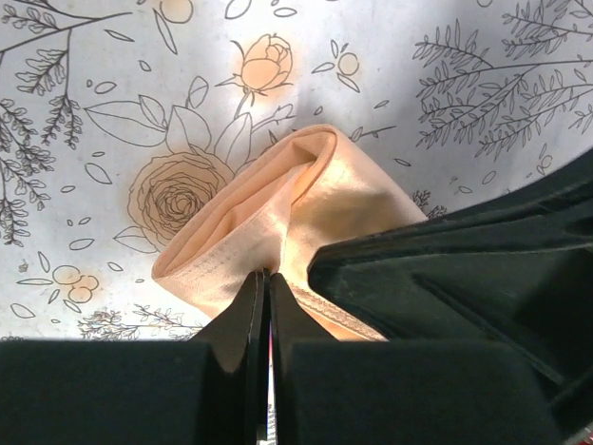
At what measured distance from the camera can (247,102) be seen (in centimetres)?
14.0

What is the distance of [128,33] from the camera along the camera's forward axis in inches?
4.73

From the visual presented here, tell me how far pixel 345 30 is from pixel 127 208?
98 millimetres

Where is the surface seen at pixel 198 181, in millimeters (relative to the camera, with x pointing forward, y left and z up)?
(146, 36, 15)

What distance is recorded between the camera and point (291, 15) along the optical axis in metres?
0.13

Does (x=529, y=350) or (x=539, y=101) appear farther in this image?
(x=539, y=101)

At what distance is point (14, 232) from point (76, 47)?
0.217ft

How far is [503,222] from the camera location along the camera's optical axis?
0.12 m

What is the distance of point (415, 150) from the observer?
169mm

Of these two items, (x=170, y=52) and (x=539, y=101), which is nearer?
(x=170, y=52)

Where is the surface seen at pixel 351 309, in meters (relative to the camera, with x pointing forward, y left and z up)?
(0.143, -0.019, -0.030)

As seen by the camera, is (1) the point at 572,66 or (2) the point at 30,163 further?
(1) the point at 572,66

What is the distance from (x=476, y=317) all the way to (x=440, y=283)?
15 mm

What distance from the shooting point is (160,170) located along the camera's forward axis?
0.14m

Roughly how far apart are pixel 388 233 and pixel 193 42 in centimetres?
8.8

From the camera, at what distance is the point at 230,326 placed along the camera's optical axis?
0.298ft

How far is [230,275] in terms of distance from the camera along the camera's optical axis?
139 mm

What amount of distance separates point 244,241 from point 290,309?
0.124 ft

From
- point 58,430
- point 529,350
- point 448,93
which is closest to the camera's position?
point 58,430

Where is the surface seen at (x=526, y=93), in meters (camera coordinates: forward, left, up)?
(0.173, -0.094, 0.053)

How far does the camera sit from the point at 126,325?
0.16m

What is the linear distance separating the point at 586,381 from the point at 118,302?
15.6 centimetres

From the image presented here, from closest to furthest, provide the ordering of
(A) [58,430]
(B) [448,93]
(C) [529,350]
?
(A) [58,430]
(C) [529,350]
(B) [448,93]
